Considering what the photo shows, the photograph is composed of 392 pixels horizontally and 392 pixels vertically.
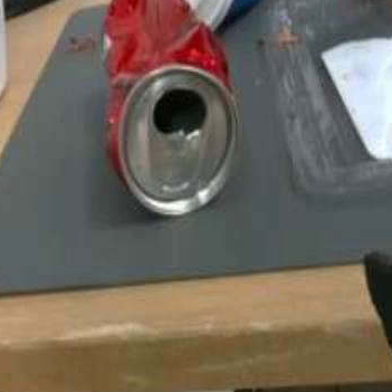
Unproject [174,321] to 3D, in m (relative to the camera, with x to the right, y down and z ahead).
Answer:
(-0.009, 0.037, 0.212)

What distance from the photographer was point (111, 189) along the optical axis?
287 mm

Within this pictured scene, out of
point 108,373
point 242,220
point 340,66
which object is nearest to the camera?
point 108,373

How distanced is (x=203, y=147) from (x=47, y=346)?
3.80 inches

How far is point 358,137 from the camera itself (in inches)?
11.22

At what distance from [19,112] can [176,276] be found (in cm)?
21.6

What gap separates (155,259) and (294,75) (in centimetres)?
15.4

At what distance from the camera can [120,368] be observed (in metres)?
0.21

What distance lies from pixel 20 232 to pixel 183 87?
99 millimetres

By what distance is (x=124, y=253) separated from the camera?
0.24 metres

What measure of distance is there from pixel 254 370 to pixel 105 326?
59 millimetres

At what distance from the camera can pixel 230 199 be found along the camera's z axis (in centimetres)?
26.7

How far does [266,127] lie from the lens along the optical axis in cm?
31.6

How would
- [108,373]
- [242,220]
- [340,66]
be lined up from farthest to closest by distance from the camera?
[340,66], [242,220], [108,373]

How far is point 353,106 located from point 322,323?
12.9 centimetres

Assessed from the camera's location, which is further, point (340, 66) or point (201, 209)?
point (340, 66)

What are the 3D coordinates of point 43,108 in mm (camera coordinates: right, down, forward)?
(-111, -48, 384)

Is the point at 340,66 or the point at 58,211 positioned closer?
the point at 58,211

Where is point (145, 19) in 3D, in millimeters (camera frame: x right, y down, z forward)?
(-29, -74, 312)

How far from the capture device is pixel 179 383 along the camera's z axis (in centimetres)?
21.6

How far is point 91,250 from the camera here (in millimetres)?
247

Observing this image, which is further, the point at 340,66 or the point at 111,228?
the point at 340,66

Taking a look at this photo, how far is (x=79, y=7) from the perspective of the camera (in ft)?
1.93
